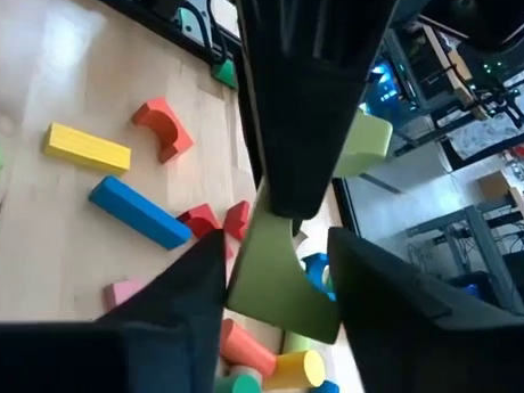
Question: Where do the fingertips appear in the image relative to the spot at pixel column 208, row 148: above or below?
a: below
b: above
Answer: a

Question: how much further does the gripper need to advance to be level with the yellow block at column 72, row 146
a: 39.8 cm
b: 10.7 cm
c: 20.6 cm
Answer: c

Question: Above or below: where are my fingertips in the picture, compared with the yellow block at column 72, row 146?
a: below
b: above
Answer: a

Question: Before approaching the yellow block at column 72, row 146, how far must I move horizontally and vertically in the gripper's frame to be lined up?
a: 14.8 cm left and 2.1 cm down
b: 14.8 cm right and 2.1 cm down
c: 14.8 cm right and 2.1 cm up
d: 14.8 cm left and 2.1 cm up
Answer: a

